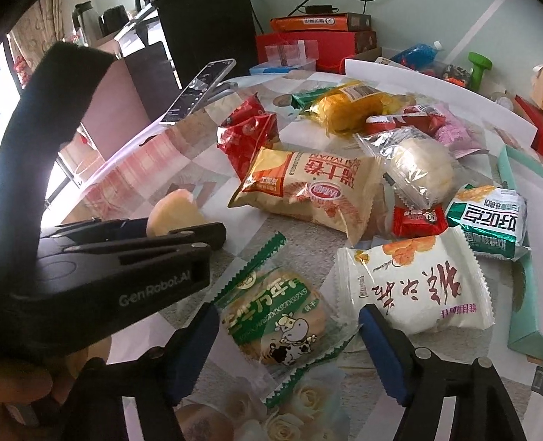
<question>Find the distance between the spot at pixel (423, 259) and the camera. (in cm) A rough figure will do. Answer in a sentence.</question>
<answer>The estimated depth of the spot at pixel (423, 259) from the camera is 11 cm.</answer>
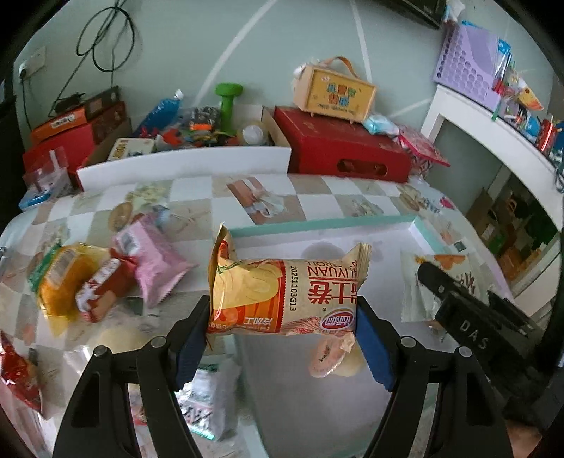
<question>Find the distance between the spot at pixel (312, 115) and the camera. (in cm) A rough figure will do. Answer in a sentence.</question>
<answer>The estimated depth of the spot at pixel (312, 115) from the camera is 51 cm.</answer>
